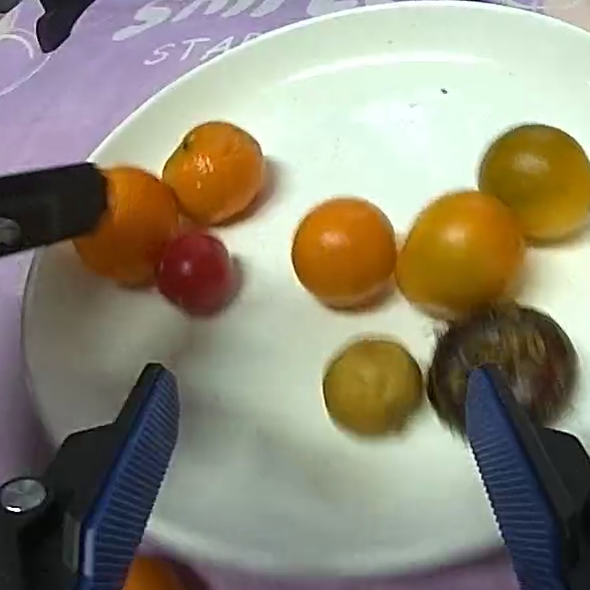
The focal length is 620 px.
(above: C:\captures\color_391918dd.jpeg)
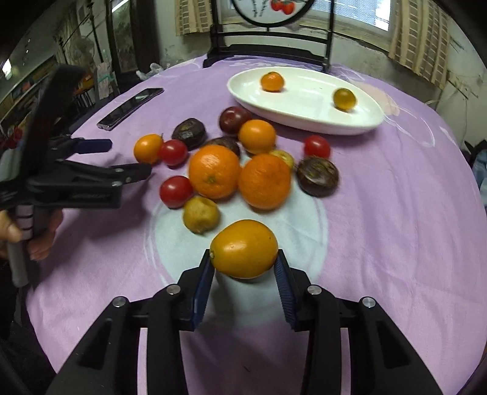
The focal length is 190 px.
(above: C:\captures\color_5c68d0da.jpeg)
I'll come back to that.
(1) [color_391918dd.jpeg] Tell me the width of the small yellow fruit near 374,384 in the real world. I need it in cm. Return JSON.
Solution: {"result_cm": 2.9}
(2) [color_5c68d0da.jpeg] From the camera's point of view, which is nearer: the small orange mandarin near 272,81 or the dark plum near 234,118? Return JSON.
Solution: {"result": "dark plum"}
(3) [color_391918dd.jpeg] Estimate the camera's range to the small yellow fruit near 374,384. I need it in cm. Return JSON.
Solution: {"result_cm": 16.5}
